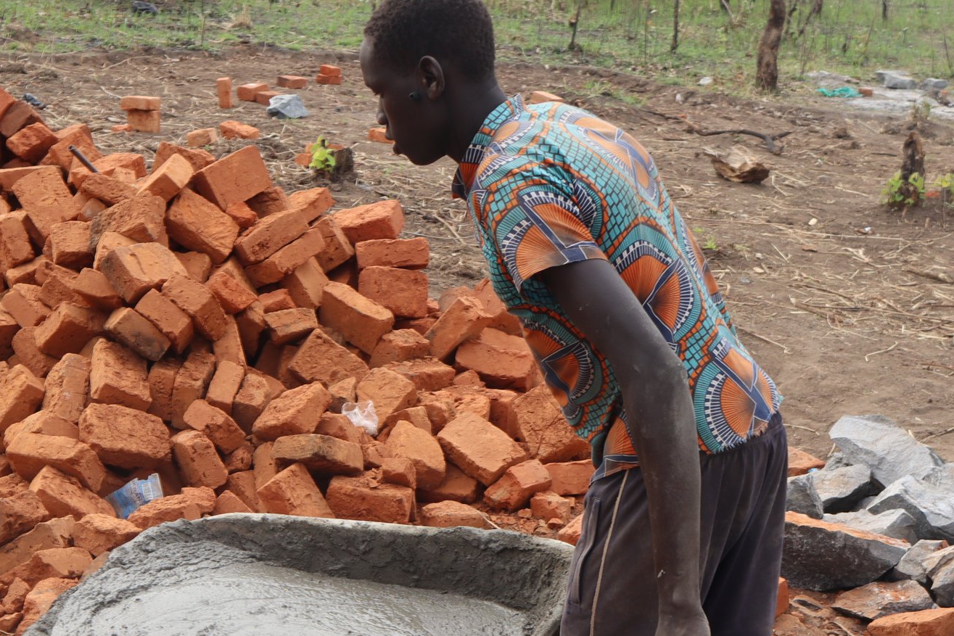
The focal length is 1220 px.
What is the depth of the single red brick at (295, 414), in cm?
440.2
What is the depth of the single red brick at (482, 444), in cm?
457.8
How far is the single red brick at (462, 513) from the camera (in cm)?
436.7
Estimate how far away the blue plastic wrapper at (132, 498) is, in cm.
435.2
